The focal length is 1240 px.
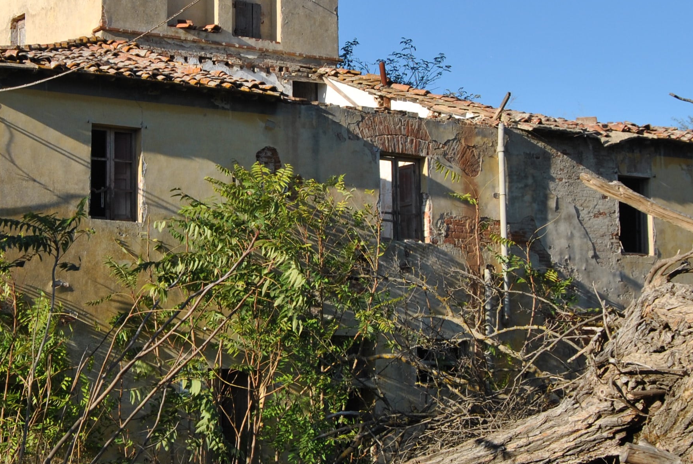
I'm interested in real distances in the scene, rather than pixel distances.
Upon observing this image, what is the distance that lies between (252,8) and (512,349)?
9967 mm

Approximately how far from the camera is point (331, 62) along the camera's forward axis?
23.4 metres

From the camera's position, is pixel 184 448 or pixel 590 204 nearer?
pixel 184 448

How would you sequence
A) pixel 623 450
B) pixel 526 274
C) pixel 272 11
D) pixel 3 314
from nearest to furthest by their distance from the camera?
1. pixel 623 450
2. pixel 3 314
3. pixel 526 274
4. pixel 272 11

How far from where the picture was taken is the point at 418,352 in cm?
1683

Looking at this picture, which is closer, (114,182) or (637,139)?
(114,182)

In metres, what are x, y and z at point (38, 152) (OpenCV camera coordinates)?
(-3.66, -0.94, 14.48)

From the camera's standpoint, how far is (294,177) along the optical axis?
16.1 metres

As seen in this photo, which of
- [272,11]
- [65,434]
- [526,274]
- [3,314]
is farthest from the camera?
[272,11]

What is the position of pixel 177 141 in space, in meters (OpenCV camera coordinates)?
(-2.14, -1.14, 15.59)

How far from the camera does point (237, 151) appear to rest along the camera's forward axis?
16.0 meters

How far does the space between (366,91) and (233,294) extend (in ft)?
22.8

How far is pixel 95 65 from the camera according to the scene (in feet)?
48.6

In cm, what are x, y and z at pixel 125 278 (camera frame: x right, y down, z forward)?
(-264, 56, 1471)

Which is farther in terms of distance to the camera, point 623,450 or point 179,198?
point 179,198

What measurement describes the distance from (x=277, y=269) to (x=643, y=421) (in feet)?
11.9

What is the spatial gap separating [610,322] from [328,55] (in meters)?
12.9

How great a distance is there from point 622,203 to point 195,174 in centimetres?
741

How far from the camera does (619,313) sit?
13.4 m

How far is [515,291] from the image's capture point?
53.8 feet

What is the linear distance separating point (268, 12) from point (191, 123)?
7.48 m

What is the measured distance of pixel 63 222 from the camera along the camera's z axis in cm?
884

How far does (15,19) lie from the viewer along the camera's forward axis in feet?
75.3
